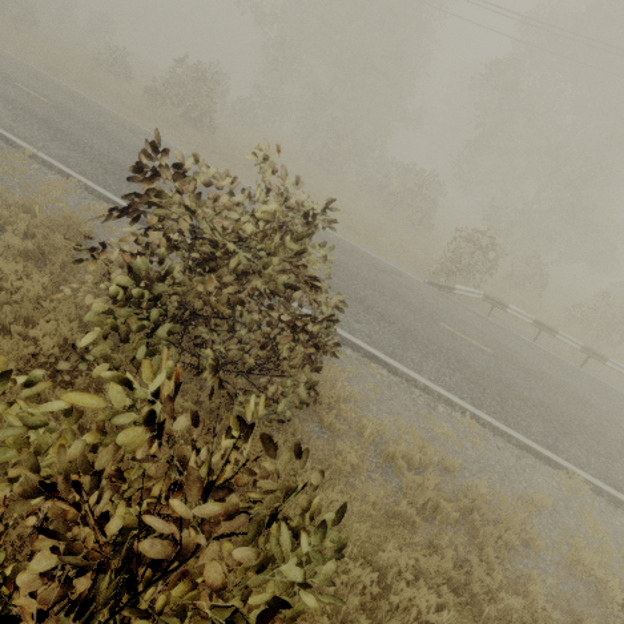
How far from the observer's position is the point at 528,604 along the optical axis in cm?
553

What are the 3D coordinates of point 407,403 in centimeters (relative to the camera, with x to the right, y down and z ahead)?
(202, 189, 869)

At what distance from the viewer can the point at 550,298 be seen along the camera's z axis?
23.3 metres

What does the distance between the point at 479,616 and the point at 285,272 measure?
16.7ft

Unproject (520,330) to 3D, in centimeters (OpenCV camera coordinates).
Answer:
(842, 73, 1628)

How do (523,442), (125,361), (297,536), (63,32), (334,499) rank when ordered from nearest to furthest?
(297,536) → (334,499) → (125,361) → (523,442) → (63,32)

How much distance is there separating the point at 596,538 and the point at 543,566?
1.85m

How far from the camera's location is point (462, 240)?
54.6 ft

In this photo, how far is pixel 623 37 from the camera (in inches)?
752

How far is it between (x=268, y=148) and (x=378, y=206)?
2092cm

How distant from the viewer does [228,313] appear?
5.81 m

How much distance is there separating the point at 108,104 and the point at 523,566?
24.0 metres

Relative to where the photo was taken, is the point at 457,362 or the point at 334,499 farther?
the point at 457,362

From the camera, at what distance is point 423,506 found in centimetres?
647

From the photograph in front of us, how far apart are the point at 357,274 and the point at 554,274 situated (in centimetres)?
2562

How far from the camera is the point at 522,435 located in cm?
897

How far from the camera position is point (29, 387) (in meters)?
2.02

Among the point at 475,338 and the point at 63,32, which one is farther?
the point at 63,32

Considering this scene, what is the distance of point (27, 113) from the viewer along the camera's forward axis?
562 inches

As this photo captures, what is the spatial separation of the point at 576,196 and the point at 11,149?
26.7m

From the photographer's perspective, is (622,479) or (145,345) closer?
(145,345)

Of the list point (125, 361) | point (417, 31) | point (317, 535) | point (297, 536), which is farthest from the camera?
point (417, 31)

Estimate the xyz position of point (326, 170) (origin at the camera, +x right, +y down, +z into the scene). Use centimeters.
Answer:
(111, -945, 2825)
